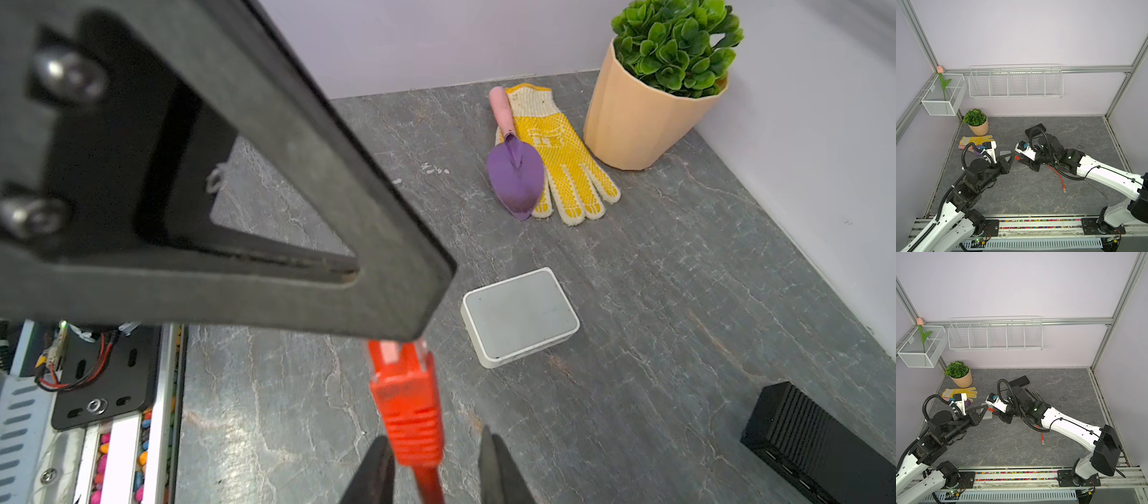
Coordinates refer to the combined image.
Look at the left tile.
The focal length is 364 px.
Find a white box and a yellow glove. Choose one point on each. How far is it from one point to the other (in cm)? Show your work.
White box: at (521, 316), depth ~ 35.9 cm
Yellow glove: at (562, 163), depth ~ 49.0 cm
Difference in the image plane ~ 19.1 cm
Depth difference = 49.0 - 35.9 = 13.1 cm
Straight-line distance = sqrt(difference in the image plane**2 + depth difference**2) = sqrt(19.1**2 + 13.1**2) = 23.2 cm
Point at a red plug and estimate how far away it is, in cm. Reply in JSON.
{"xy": [406, 407], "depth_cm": 7.6}
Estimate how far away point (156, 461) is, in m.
0.293
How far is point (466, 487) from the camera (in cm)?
30.0
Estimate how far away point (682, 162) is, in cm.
52.0
